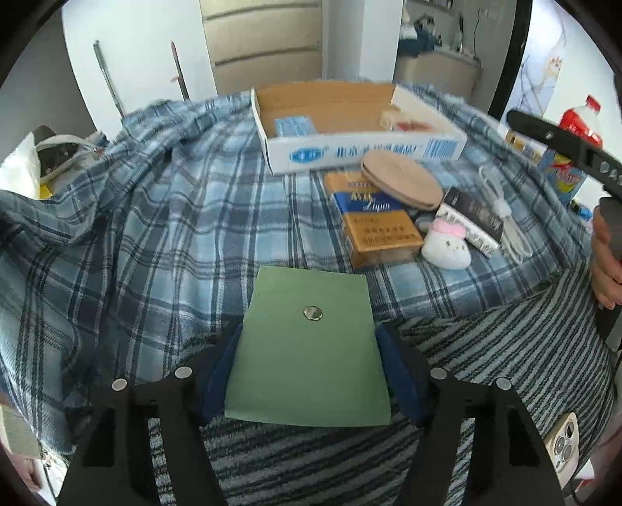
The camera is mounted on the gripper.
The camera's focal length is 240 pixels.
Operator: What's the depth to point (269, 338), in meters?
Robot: 0.106 m
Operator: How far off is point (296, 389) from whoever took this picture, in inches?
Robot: 3.4 in
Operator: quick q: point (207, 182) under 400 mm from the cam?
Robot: yes
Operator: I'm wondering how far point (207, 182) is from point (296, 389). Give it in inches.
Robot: 8.3 in
